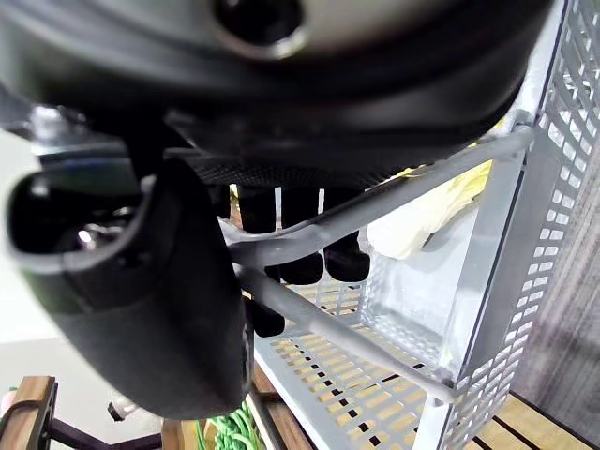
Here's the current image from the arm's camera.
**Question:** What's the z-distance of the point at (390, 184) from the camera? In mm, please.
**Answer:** 94 millimetres, roughly.

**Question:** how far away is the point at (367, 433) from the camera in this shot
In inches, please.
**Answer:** Roughly 8.6 inches.

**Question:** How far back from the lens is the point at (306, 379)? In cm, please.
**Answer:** Roughly 25.7 centimetres from the viewpoint.

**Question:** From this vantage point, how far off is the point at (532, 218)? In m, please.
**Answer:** The point at (532, 218) sits about 0.146 metres away.

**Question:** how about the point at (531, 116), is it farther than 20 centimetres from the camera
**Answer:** No

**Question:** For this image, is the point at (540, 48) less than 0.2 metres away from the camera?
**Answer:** Yes

